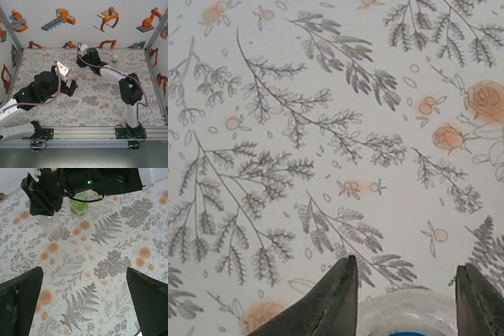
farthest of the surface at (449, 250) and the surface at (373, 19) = surface at (373, 19)
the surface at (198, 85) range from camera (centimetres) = 37
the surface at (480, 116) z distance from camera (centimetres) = 32
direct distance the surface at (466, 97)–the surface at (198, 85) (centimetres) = 19
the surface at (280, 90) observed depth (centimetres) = 35
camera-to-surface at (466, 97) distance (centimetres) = 32
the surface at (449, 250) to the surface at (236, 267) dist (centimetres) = 13
